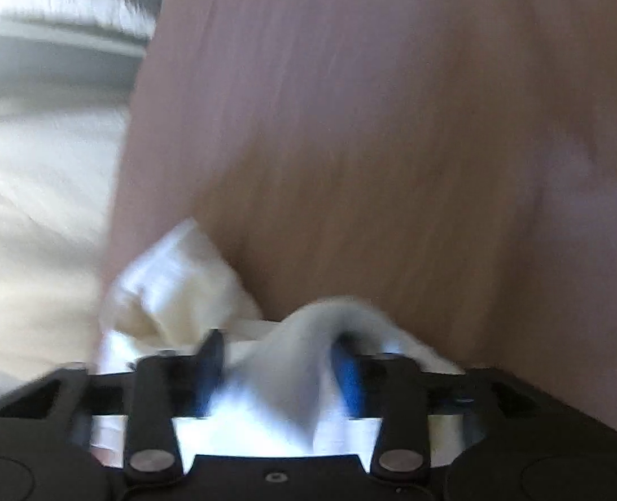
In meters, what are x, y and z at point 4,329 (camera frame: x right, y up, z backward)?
(-0.786, -0.212, -0.884)

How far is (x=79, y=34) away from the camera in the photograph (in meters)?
0.87

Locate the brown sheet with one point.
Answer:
[394,79]

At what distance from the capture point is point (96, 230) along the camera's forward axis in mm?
921

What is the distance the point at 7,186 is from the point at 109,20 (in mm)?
478

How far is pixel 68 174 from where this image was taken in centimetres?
83.9

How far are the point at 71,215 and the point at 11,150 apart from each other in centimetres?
21.8

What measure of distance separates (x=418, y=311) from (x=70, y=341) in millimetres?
1057

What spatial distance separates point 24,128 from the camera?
2.466 feet

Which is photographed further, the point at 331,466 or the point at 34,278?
the point at 34,278

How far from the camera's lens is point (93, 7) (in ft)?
2.65

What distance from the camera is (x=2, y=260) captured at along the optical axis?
81.9 cm

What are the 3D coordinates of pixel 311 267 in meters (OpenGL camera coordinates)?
(0.002, -0.011, -0.277)

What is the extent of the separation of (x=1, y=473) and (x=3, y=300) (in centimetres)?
105.6

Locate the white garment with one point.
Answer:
(180, 282)

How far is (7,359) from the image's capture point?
935mm

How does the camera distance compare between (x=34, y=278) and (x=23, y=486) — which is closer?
(x=23, y=486)

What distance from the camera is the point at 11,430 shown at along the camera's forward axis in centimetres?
5.4
